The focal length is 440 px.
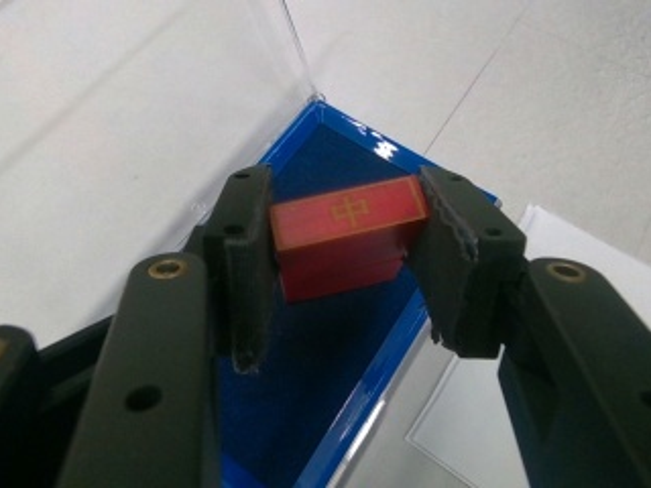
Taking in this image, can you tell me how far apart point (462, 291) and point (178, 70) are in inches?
7.21

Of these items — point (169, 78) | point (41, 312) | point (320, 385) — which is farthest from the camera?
point (169, 78)

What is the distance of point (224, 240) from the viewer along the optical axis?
0.07 meters

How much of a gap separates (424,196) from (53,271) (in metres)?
0.15

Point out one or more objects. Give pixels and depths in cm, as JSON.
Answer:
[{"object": "tray", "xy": [340, 387], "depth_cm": 13.7}, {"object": "red block", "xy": [344, 234], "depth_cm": 8.1}]

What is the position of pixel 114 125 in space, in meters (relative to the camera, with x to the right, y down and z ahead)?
(-0.093, -0.053, 0.192)

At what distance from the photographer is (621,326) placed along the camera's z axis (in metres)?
0.06

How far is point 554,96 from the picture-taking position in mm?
207

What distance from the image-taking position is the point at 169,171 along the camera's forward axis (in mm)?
183

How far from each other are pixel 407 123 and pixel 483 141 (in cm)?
3.4

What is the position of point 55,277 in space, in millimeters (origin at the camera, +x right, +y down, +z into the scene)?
(-102, 13, 163)

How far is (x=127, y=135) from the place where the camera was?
19.0 centimetres

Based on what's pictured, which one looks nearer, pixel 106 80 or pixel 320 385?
pixel 320 385

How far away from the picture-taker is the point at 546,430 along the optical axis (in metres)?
0.07

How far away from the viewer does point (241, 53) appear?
0.693 ft

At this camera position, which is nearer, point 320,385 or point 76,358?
point 76,358

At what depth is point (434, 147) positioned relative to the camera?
7.56 inches

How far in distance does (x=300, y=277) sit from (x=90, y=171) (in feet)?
0.43
